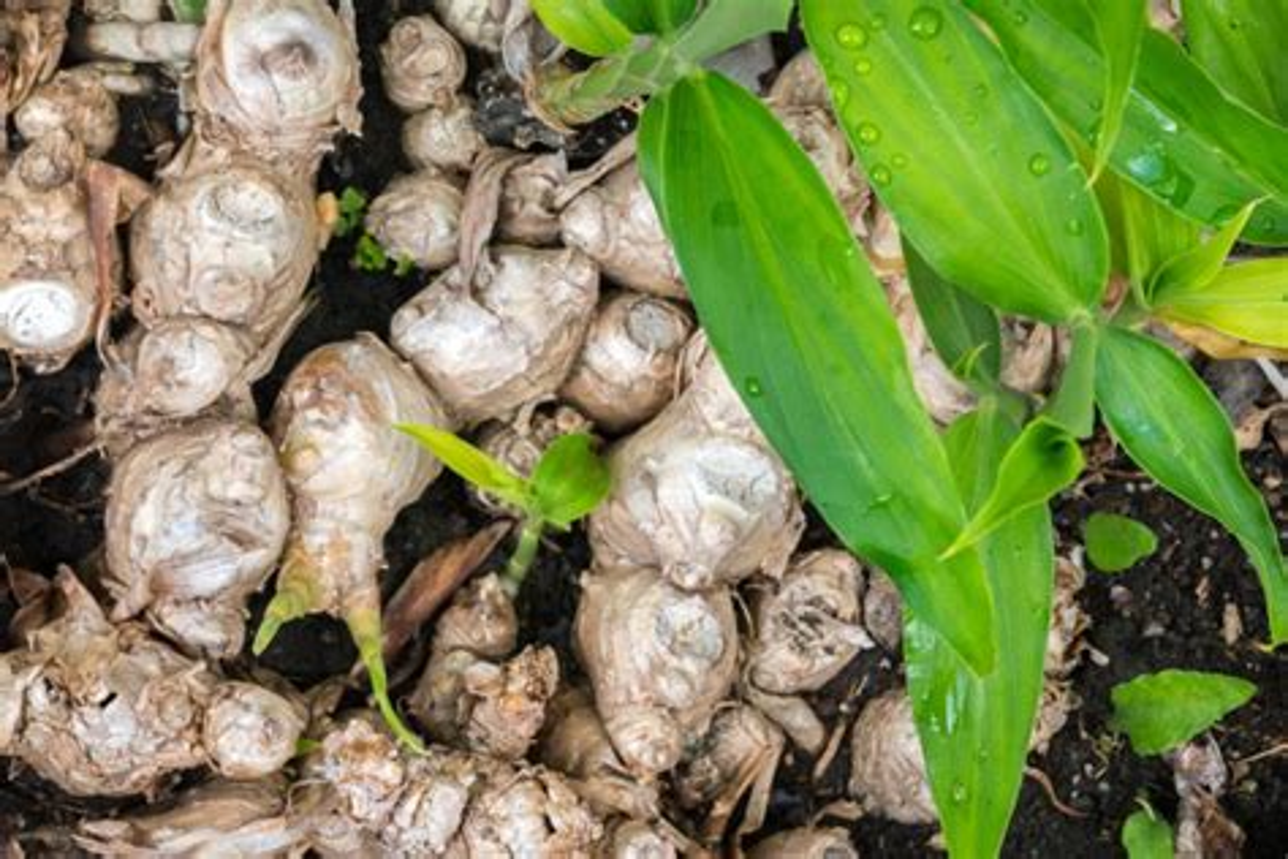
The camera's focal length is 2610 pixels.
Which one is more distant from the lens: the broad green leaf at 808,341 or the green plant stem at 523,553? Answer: green plant stem
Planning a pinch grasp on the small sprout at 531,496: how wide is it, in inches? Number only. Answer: 1.9
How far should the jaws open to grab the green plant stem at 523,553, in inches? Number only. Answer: 0.2
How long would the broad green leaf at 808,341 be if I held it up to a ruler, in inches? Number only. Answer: 4.8
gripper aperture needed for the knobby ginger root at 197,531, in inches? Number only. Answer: 1.5
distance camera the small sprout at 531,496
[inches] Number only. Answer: 22.4
